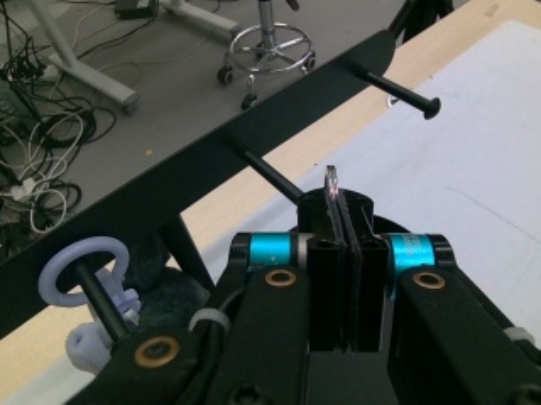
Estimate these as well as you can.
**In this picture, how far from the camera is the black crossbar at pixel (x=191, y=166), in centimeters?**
It's about 12.8 cm away.

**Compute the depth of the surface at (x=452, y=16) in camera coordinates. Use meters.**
The depth is 0.551 m.

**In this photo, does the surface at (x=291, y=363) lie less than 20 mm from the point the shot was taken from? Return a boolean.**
false

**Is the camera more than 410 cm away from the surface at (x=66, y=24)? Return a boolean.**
false

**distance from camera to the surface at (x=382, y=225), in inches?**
Roughly 11.5 in.

